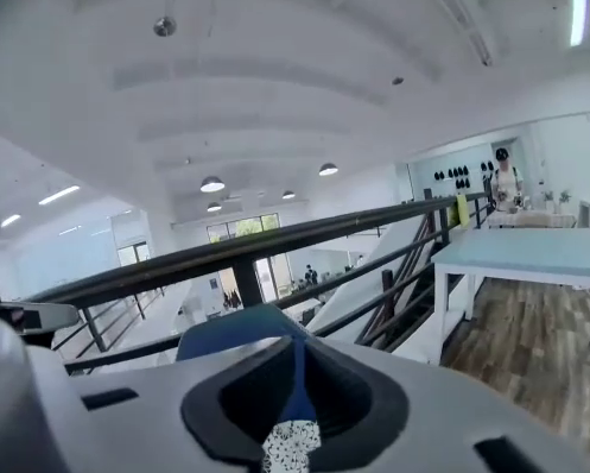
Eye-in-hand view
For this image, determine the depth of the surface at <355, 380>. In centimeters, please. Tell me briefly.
Close to 5.7 cm.
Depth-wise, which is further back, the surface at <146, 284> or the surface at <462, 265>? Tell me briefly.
The surface at <462, 265>.
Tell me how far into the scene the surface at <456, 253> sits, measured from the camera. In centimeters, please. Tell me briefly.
The surface at <456, 253> sits about 74.6 cm away.
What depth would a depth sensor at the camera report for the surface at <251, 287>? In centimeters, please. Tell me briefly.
Maybe 51.5 cm.
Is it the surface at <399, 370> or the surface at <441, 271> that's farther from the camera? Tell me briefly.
The surface at <441, 271>, it's more distant.
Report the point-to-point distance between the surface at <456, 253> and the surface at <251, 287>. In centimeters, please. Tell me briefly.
About 100.6 cm.
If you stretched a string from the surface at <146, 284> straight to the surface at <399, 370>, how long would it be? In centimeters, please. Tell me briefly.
The distance is about 56.2 cm.
